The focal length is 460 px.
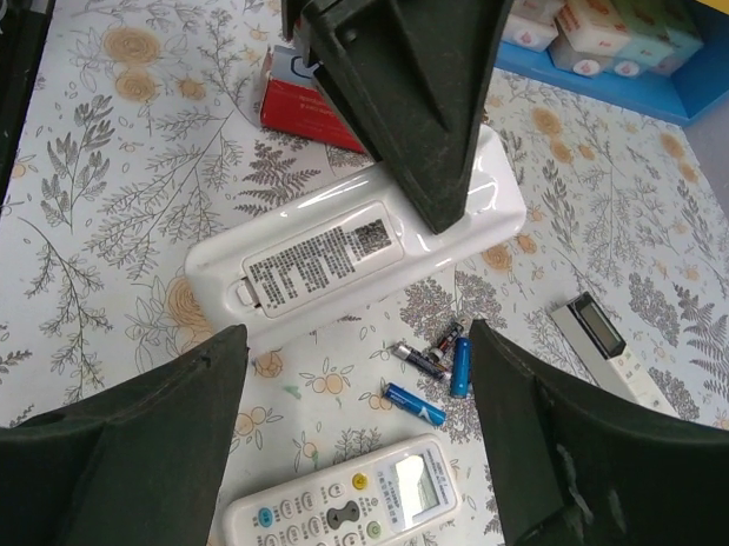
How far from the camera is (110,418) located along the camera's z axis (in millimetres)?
74

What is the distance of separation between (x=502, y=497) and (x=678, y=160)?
0.61 m

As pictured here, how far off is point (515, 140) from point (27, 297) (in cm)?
42.7

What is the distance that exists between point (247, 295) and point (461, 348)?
203 mm

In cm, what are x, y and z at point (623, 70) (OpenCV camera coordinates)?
(31.8, -24.9, 56.4)

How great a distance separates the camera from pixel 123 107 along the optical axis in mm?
325

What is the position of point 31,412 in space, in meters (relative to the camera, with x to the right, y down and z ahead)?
(-0.169, 0.071, 0.231)

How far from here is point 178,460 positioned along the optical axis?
3.66 inches

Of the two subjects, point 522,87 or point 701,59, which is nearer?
point 522,87

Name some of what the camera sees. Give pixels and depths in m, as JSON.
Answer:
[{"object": "screen", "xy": [417, 486], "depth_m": 0.261}, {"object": "red box", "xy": [309, 100], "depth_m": 0.338}]

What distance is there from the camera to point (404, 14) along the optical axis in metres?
0.14

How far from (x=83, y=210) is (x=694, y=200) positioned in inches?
24.35

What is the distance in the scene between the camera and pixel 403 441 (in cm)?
27.4

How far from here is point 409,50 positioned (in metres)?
0.15

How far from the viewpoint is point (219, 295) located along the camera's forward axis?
0.531 feet

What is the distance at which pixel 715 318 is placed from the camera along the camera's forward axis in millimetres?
459

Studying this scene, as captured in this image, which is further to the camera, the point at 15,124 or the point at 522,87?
the point at 522,87

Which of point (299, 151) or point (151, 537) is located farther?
point (299, 151)
